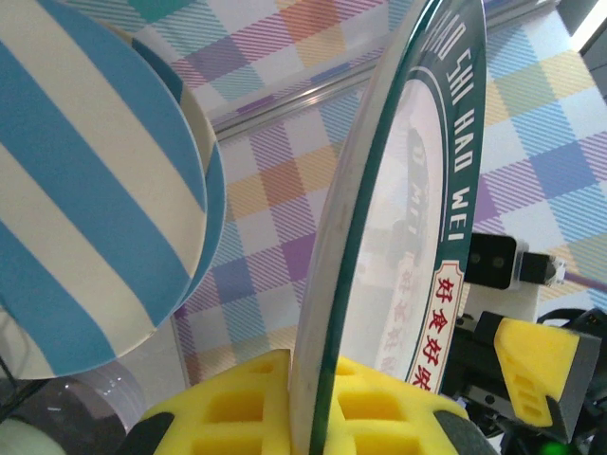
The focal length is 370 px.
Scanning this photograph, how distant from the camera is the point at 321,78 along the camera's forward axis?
802 mm

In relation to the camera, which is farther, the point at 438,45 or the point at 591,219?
the point at 591,219

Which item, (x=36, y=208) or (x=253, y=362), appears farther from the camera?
(x=36, y=208)

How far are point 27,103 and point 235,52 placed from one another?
52.5 centimetres

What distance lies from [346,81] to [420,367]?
727mm

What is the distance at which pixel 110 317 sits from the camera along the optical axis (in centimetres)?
20.9

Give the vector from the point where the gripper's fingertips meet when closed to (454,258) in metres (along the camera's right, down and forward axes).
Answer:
(0.082, -0.020, 0.103)

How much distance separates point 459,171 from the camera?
0.184 m

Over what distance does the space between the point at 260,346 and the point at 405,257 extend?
701mm

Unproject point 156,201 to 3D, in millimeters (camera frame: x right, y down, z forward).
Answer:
(-75, -15, 199)

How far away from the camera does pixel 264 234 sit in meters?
0.843

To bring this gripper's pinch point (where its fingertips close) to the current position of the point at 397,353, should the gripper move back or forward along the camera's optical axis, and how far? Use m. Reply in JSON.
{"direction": "forward", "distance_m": 0.088}

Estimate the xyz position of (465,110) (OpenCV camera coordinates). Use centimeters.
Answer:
(7.5, -5.3, 16.7)

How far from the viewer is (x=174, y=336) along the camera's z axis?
30.40 inches

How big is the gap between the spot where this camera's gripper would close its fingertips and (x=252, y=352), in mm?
769

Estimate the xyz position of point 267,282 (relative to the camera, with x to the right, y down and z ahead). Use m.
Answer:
(-0.067, 0.118, 0.828)

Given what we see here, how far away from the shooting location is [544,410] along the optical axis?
0.188 m

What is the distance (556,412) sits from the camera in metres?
0.182

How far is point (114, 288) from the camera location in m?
0.207

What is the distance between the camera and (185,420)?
6.0cm

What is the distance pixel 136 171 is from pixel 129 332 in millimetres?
91

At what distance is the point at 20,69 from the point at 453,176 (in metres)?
0.219

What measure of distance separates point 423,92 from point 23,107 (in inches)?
7.53

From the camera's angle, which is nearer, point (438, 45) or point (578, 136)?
point (438, 45)

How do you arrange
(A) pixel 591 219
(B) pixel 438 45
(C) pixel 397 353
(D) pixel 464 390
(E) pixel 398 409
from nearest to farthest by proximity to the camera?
(E) pixel 398 409 < (B) pixel 438 45 < (C) pixel 397 353 < (D) pixel 464 390 < (A) pixel 591 219

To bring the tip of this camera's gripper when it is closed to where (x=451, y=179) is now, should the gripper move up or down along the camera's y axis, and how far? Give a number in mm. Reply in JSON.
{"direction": "up", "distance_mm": 59}

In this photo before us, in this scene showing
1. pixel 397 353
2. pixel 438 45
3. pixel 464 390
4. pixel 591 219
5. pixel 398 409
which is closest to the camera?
pixel 398 409
